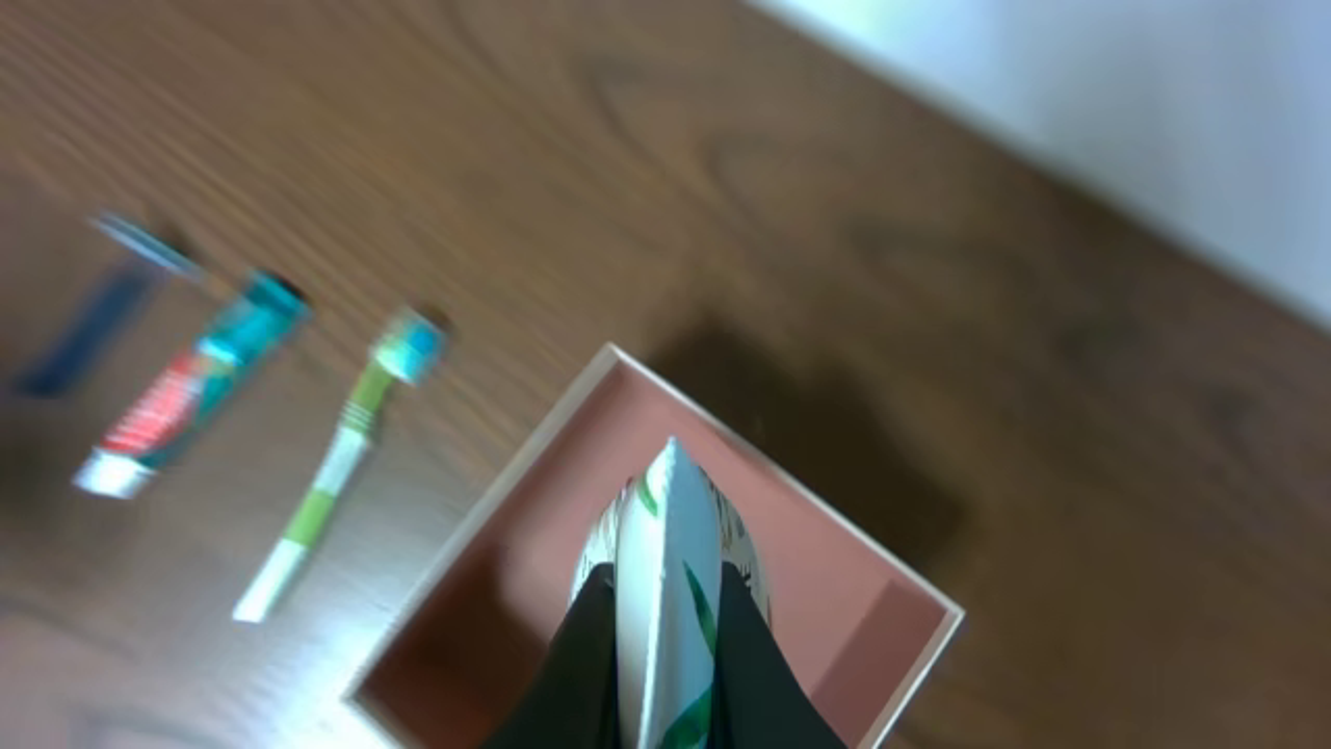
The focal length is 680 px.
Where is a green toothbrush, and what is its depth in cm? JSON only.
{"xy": [404, 354], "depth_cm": 38.7}
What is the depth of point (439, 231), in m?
0.403
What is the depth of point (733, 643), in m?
0.073
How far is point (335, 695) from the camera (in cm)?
36.5
